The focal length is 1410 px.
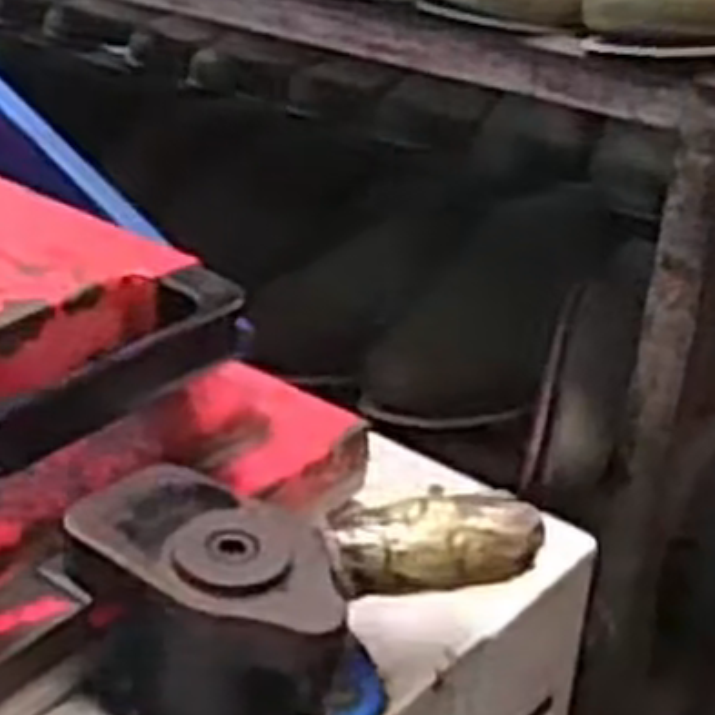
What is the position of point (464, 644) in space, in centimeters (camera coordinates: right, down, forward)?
(4.3, 11.7, 59.4)

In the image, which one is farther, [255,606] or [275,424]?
[275,424]

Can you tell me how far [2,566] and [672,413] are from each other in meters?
0.352

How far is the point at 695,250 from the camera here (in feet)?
2.245

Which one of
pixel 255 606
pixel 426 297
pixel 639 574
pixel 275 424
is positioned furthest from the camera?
pixel 426 297

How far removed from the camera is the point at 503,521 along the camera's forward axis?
55.9 centimetres

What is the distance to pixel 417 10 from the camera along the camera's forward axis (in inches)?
27.89

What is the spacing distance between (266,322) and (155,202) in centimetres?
12.7

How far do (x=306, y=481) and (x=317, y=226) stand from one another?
0.325 meters

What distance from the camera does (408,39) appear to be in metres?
0.722

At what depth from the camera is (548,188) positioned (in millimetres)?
961

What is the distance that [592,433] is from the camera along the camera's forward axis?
743 mm

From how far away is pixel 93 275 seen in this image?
0.572 meters

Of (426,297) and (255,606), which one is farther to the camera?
(426,297)

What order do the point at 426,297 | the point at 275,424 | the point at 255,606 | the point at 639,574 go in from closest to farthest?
the point at 255,606, the point at 275,424, the point at 639,574, the point at 426,297

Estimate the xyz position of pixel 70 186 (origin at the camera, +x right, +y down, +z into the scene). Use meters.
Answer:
(-0.168, -0.100, 0.812)

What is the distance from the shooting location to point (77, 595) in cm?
53.6

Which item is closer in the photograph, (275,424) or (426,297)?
(275,424)

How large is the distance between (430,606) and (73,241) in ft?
0.706

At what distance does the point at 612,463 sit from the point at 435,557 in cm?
23.2

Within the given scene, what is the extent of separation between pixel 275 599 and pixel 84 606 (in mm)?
78

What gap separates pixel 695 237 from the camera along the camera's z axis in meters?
0.681

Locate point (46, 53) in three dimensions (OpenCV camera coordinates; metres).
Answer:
(-0.295, -0.288, 1.307)
